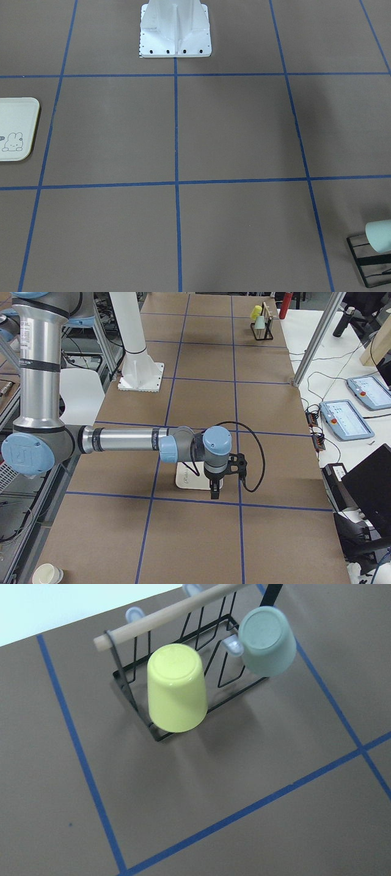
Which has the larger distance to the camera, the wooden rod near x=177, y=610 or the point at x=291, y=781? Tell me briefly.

I think the point at x=291, y=781.

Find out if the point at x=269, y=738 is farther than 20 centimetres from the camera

Yes.

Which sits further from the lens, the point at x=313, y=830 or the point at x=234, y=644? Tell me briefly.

the point at x=313, y=830

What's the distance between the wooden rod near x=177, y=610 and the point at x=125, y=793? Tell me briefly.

They're about 26 centimetres apart.

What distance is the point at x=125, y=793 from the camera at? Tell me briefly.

41 centimetres from the camera.

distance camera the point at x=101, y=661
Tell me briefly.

I'd say 46 centimetres.

